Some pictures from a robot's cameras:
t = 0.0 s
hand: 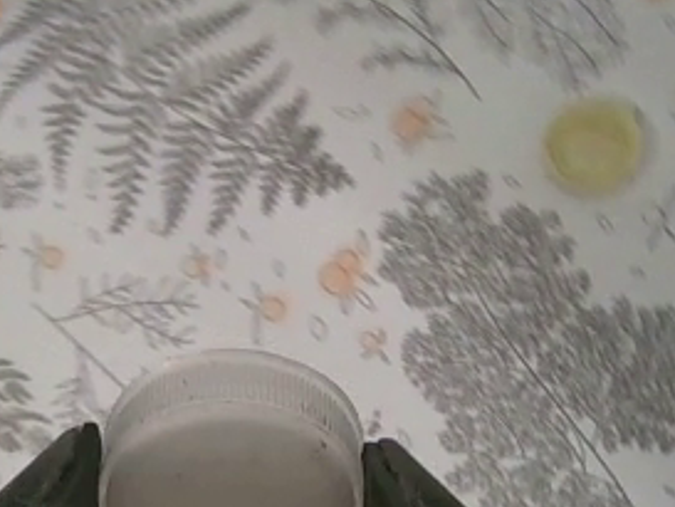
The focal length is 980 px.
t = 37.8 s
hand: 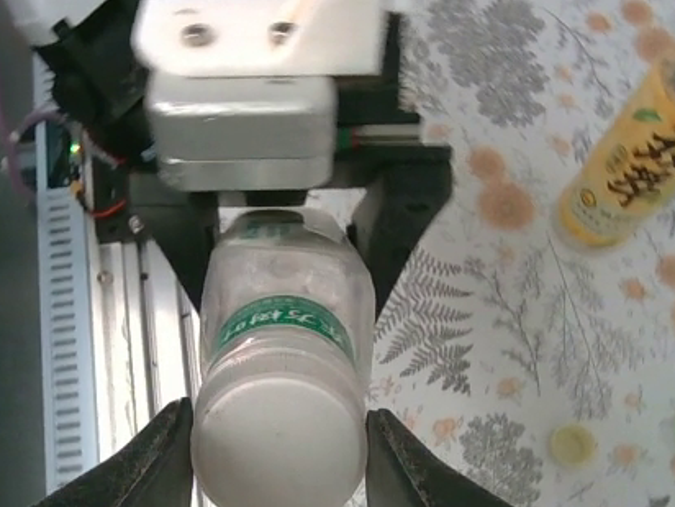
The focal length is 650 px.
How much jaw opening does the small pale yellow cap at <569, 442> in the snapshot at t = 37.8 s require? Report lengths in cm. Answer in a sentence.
The width across the small pale yellow cap at <569, 442> in the snapshot at t = 37.8 s works out to 3.4 centimeters.
